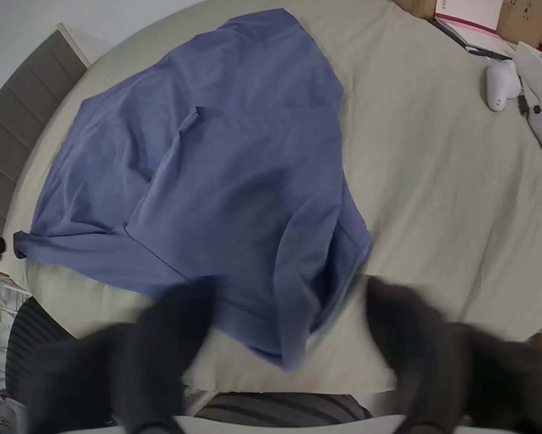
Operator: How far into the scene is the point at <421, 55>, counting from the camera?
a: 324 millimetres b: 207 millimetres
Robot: b
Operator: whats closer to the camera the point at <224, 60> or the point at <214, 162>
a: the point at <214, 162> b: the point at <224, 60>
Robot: a
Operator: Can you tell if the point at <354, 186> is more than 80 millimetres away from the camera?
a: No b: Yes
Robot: b
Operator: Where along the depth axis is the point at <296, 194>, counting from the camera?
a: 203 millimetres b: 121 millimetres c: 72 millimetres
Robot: a
